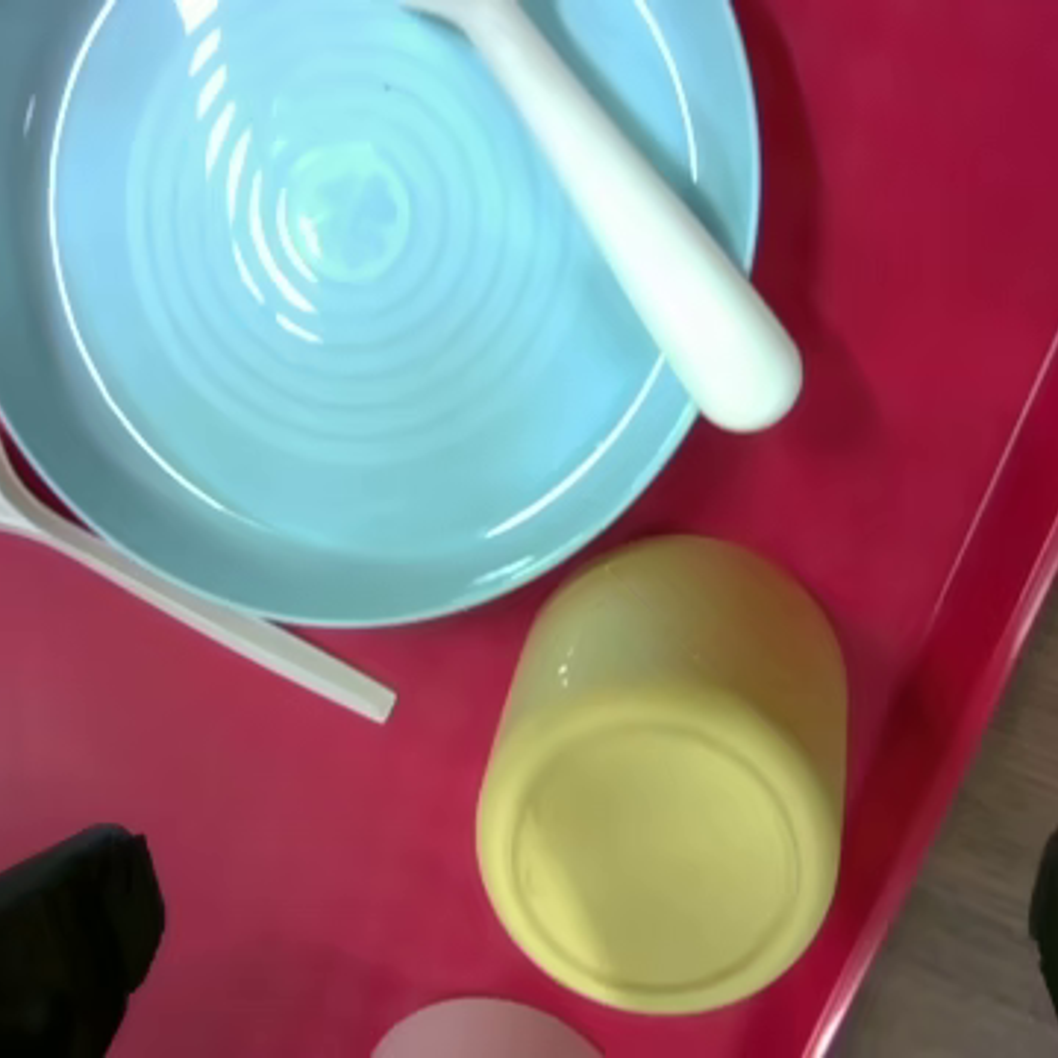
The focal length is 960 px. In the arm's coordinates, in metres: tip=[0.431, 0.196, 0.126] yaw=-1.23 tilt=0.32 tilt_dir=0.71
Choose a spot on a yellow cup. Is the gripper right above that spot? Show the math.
Yellow cup: pixel (668, 765)
Where the gripper would land: (635, 715)
Error right in the picture ≈ 0.005 m
Error up in the picture ≈ -0.008 m
Picture right, in the arm's axes = (cos(yaw), sin(yaw)) = (cos(-1.23), sin(-1.23)) = (0.334, -0.942)
Picture up, in the arm's axes = (-sin(yaw), cos(yaw)) = (0.942, 0.334)
Move = error right × picture right + error up × picture up = 0.005 × (0.334, -0.942) + (-0.008) × (0.942, 0.334) = (-0.006, -0.007) m
New position = tip + move = (0.431, 0.196) + (-0.006, -0.007) = (0.425, 0.189) m
Length of the move = √((-0.006)² + (-0.007)²) = 0.009 m
Lined up (within 0.02 m)? 0.009 < 0.02, so yes
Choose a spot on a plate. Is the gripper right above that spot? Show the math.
Plate: pixel (333, 386)
Where the gripper would land: (635, 715)
Error right in the picture ≈ -0.079 m
Error up in the picture ≈ 0.049 m
Picture right, in the arm's axes = (cos(yaw), sin(yaw)) = (cos(-1.23), sin(-1.23)) = (0.334, -0.942)
Picture up, in the arm's axes = (-sin(yaw), cos(yaw)) = (0.942, 0.334)
Move = error right × picture right + error up × picture up = -0.079 × (0.334, -0.942) + 0.049 × (0.942, 0.334) = (0.020, 0.091) m
New position = tip + move = (0.431, 0.196) + (0.020, 0.091) = (0.451, 0.287) m
Length of the move = √(0.020² + 0.091²) = 0.093 m
Lined up (within 0.02 m)? 0.093 ≥ 0.02, so no
